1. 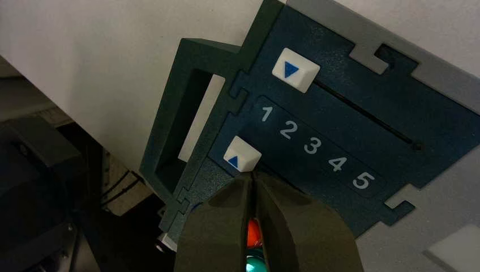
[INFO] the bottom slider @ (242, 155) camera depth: 13.9cm
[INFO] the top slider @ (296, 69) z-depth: 10.4cm
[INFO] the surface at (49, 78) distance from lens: 37.0cm
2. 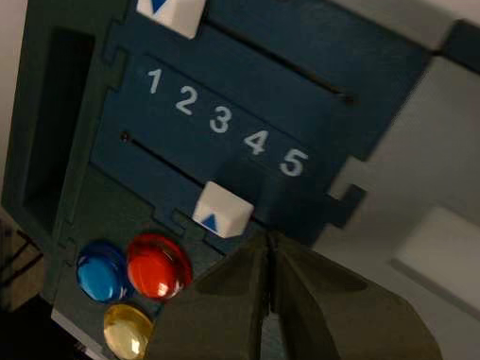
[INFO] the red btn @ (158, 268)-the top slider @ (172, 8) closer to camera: the top slider
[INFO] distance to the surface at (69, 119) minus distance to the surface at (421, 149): 7.7cm
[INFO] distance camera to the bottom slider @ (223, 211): 14.0cm
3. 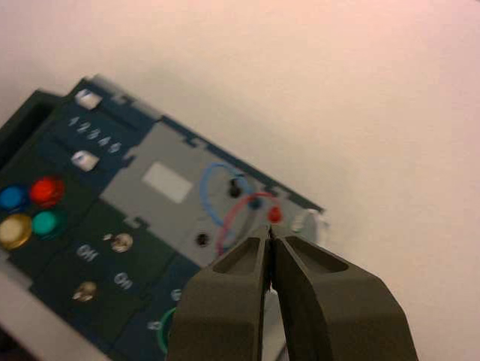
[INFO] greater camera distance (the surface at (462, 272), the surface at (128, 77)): the surface at (128, 77)
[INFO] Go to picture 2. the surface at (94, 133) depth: 17.1cm
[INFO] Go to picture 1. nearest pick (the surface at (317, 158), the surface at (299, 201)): the surface at (299, 201)
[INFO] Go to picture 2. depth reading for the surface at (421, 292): 13.5cm
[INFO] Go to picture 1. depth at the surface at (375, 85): 10.6cm
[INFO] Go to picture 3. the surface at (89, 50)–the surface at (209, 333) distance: 53.3cm
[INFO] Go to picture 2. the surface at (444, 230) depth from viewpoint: 12.6cm
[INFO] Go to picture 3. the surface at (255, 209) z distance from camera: 31.3cm
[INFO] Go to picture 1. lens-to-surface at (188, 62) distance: 14.5cm
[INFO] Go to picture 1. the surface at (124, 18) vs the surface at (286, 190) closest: the surface at (286, 190)
